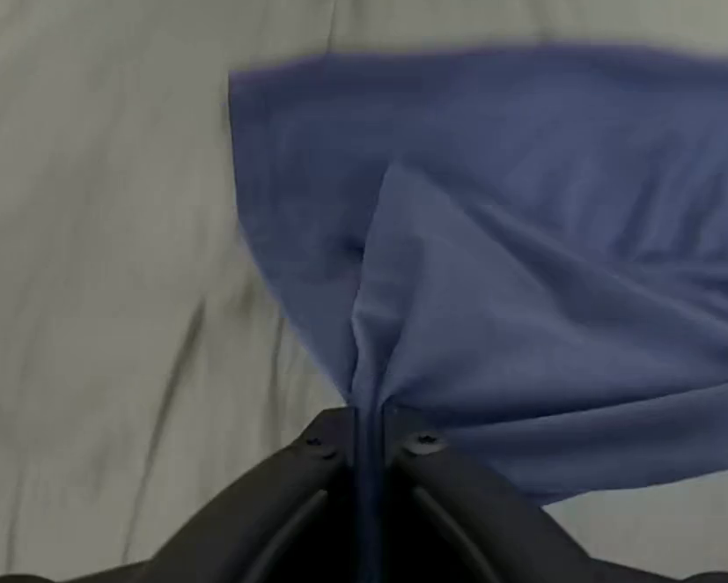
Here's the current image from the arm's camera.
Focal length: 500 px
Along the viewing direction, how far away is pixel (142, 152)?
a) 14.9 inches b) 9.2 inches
b
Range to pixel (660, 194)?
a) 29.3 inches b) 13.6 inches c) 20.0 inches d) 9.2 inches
d
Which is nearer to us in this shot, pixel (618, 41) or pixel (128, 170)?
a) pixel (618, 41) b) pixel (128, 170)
b
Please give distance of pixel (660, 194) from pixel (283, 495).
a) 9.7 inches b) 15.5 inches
a
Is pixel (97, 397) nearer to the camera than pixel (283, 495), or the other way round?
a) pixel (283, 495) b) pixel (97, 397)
a
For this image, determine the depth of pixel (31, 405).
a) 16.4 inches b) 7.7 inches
b
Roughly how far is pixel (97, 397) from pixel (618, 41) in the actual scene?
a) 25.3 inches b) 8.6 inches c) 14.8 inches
c
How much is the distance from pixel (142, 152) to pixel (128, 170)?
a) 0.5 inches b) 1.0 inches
a
